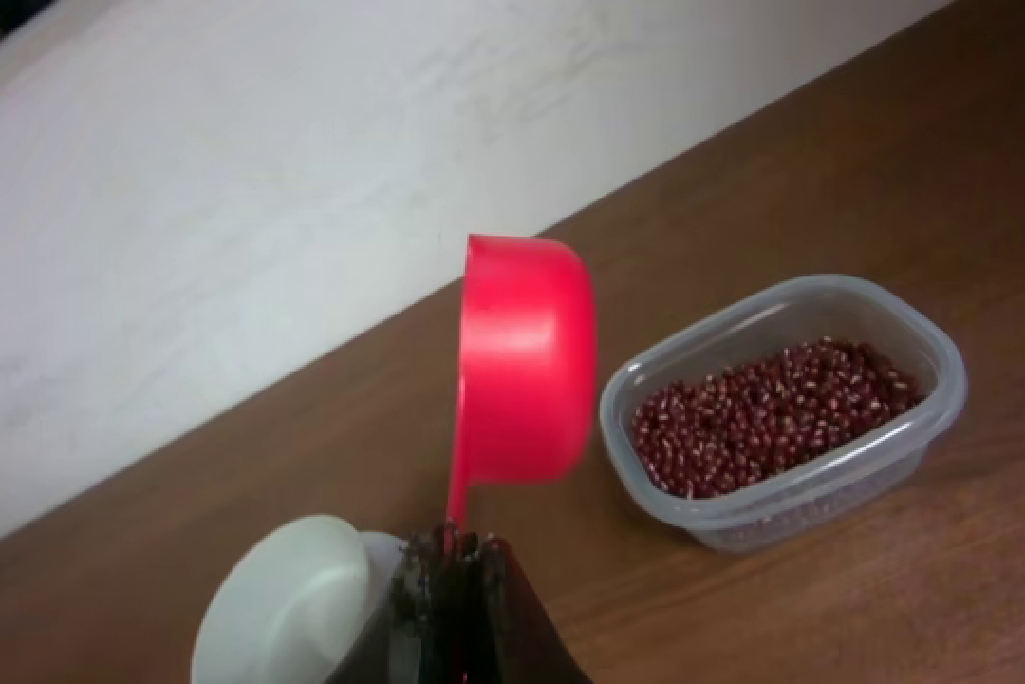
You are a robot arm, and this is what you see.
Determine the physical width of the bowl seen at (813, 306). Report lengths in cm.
16.1 cm
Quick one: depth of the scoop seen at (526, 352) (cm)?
10.6 cm
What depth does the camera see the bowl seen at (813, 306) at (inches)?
13.5 in
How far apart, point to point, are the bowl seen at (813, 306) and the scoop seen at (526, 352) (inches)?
11.8 in
